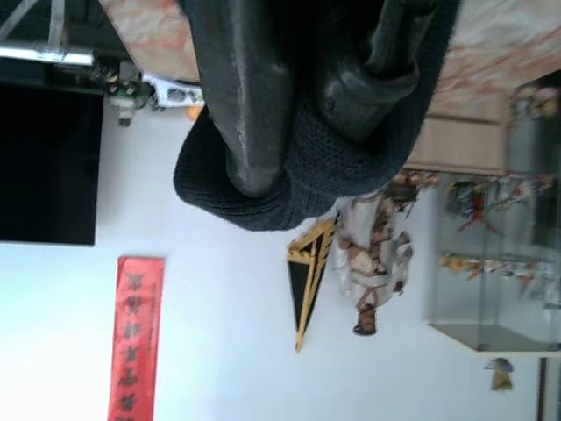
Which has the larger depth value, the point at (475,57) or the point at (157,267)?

point at (157,267)

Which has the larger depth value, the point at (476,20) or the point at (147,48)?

point at (147,48)

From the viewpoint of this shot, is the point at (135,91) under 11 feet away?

Yes

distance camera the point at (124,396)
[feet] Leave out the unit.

5

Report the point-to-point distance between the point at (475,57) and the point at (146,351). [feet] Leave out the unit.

5

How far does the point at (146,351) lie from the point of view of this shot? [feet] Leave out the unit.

5

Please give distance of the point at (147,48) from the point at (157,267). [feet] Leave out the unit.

3

